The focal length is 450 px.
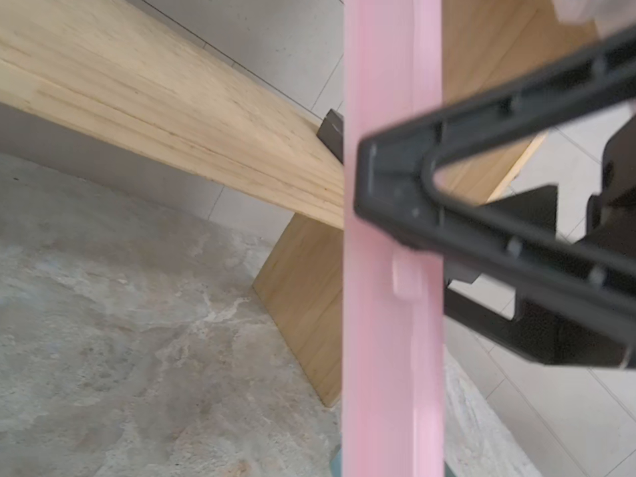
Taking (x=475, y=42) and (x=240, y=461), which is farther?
(x=475, y=42)

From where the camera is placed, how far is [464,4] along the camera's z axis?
1.428 ft

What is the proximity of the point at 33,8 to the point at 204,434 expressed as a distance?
271 millimetres

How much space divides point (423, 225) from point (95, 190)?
54.5 centimetres

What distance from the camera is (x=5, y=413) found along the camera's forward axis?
0.317m

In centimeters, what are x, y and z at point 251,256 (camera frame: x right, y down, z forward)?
(-8.4, 2.6, 64.5)

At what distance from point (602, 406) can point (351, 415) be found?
775mm

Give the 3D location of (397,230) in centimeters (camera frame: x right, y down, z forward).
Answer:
(1.7, -0.1, 9.6)

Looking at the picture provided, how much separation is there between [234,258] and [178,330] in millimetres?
172

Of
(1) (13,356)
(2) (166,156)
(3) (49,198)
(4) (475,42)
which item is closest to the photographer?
(2) (166,156)

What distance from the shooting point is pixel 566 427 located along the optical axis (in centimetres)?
70.1

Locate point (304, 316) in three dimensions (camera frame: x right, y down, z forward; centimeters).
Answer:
(-1.3, 8.6, 52.3)

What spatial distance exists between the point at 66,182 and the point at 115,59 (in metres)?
0.324

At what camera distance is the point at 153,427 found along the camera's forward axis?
1.166 feet

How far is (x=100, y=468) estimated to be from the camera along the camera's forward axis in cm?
31.3

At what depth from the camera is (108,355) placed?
39.2 centimetres

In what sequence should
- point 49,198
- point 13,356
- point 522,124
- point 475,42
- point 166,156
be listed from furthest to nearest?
point 49,198 > point 475,42 > point 13,356 > point 166,156 > point 522,124

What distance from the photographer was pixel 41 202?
50.5 centimetres

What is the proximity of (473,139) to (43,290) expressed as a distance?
40.9 cm

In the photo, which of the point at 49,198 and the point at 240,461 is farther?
the point at 49,198

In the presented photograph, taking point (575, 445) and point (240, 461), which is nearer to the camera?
point (240, 461)

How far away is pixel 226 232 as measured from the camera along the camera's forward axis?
2.165 ft

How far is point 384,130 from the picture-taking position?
100mm
